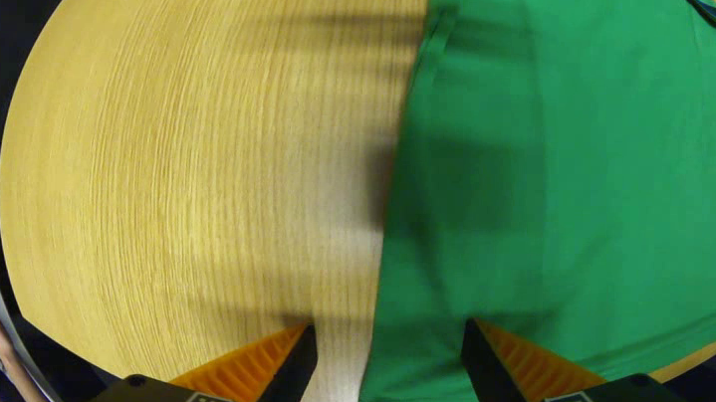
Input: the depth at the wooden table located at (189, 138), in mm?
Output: 130 mm
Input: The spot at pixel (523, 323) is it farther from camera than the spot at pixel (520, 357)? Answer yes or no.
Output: Yes
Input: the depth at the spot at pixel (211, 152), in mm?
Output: 129 mm
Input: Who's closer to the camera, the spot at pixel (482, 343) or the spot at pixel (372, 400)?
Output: The spot at pixel (482, 343)
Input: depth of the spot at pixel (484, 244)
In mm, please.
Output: 121 mm
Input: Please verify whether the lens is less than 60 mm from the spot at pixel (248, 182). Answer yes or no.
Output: No
